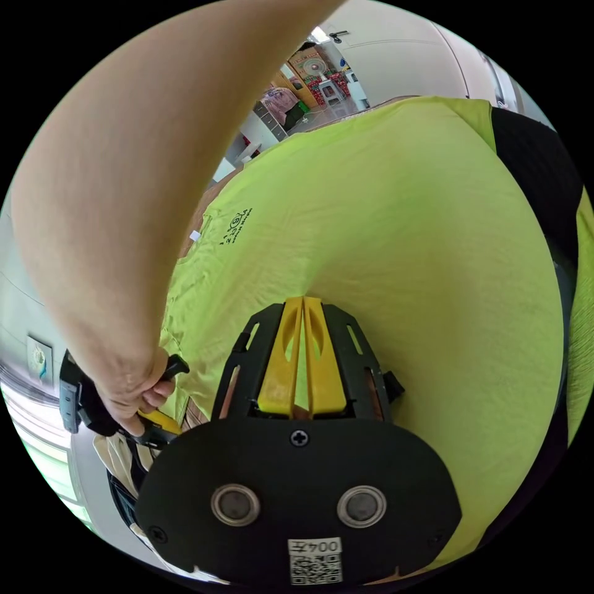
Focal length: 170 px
Q1. in the picture how much farther away pixel (383, 307) is than pixel (284, 382)
(a) 1.8 centimeters
(b) 3.3 centimeters
(c) 6.3 centimeters
A1. c

Q2. Is pixel (308, 251) more than 10 centimeters from where the picture was taken?
(a) Yes
(b) No
A2. a

Q3. depth of pixel (359, 294)
(a) 68.1 centimeters
(b) 15.0 centimeters
(c) 31.9 centimeters
(d) 145.3 centimeters
A3. b

